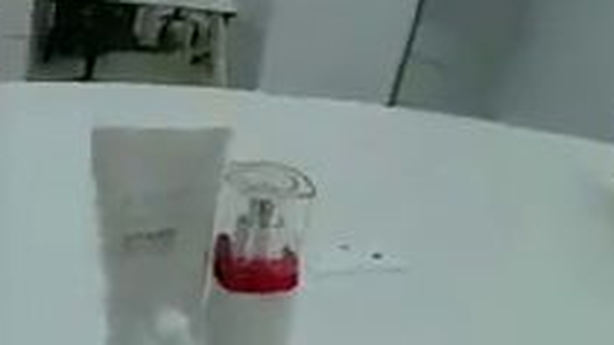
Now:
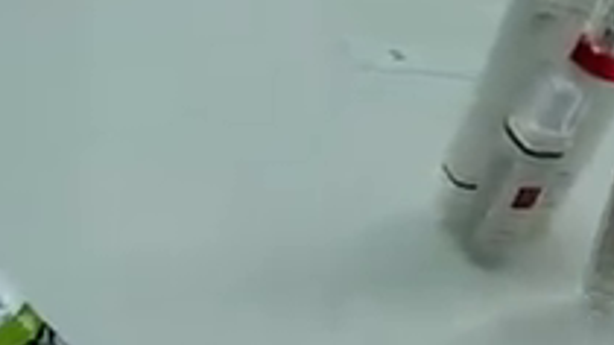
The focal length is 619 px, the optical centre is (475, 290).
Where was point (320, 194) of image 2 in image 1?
out of view
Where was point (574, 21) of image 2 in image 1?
[184, 232]
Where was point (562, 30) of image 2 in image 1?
[170, 246]
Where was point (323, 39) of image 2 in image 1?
[62, 254]
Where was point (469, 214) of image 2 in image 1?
out of view
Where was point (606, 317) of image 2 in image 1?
out of view
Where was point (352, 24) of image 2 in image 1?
hidden
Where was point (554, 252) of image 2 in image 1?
out of view
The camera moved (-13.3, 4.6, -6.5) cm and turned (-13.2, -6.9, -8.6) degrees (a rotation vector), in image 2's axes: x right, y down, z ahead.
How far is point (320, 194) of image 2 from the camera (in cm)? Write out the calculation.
Same point in image 1: out of view, so can't triangulate
Depth by eye ≈ 35.3 cm
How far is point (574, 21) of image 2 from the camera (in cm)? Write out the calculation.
Same point in image 1: (184, 232)
Lens distortion: too large to triangulate
Depth by eye ≈ 29.5 cm
